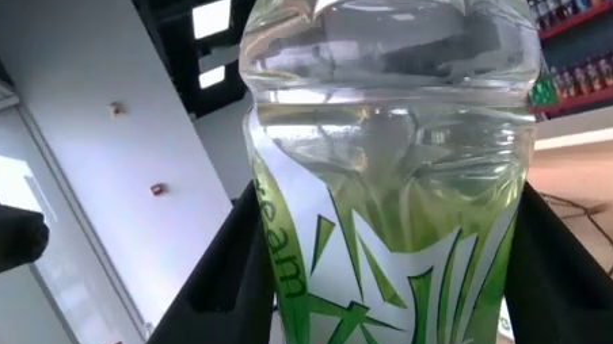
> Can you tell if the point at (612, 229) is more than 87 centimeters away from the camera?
No.
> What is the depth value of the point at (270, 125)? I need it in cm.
9 centimeters.
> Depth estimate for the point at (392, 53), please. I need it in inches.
3 inches.
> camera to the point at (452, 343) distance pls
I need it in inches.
4 inches.
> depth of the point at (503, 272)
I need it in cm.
9 centimeters.
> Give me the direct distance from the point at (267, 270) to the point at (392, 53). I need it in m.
0.05 meters.
